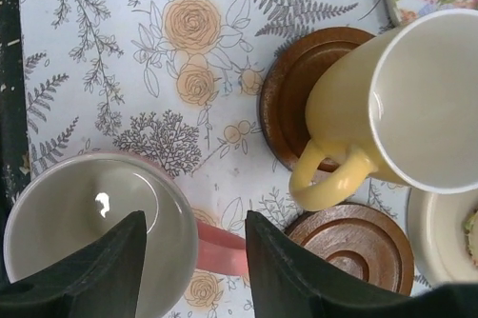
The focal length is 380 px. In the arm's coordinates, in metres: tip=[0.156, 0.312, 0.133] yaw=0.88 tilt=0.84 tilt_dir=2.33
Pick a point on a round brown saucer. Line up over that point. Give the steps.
Round brown saucer: pixel (303, 64)
Going straight down, the gripper lands at: (191, 213)
Offset right in the picture: about 0.085 m
Offset up in the picture: about 0.087 m
Picture right, in the arm's axes = (cos(yaw), sin(yaw)) = (cos(0.88), sin(0.88)) = (0.637, 0.771)
Picture up, in the arm's axes = (-sin(yaw), cos(yaw)) = (-0.771, 0.637)
Move = offset right * picture right + offset up * picture up = 0.085 * (0.637, 0.771) + 0.087 * (-0.771, 0.637) = (-0.013, 0.121) m
New position = tip + move = (0.156, 0.312) + (-0.013, 0.121) = (0.143, 0.433) m
Distance to move = sqrt((-0.013)^2 + 0.121^2) = 0.122 m
Lined up to begin with (within 0.02 m)? 0.122 >= 0.02, so no
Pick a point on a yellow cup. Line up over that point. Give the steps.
Yellow cup: pixel (406, 111)
Going straight down, the gripper lands at: (191, 213)
Offset right in the picture: about 0.131 m
Offset up in the picture: about 0.050 m
Picture right, in the arm's axes = (cos(yaw), sin(yaw)) = (cos(0.88), sin(0.88)) = (0.637, 0.771)
Picture up, in the arm's axes = (-sin(yaw), cos(yaw)) = (-0.771, 0.637)
Move = offset right * picture right + offset up * picture up = 0.131 * (0.637, 0.771) + 0.050 * (-0.771, 0.637) = (0.045, 0.133) m
New position = tip + move = (0.156, 0.312) + (0.045, 0.133) = (0.201, 0.445) m
Distance to move = sqrt(0.045^2 + 0.133^2) = 0.140 m
Lined up to begin with (within 0.02 m)? 0.140 >= 0.02, so no
